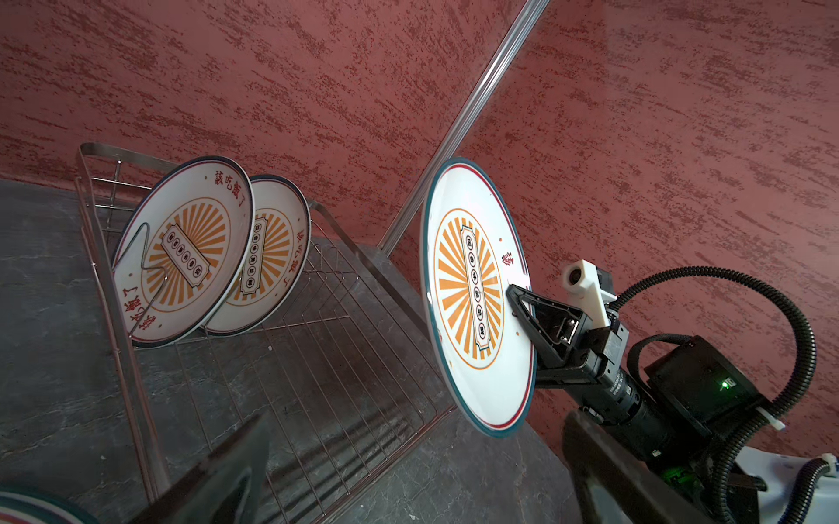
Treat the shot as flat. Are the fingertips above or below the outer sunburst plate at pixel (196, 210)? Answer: Below
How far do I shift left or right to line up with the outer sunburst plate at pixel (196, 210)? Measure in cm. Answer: 22 cm left
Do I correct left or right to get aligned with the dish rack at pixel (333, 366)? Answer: Left
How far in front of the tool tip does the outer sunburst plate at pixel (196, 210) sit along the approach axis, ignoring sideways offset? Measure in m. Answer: About 0.24 m
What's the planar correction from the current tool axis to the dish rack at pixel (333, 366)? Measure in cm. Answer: 11 cm left, 23 cm down
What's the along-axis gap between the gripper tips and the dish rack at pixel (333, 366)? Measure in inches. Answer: About 10 in
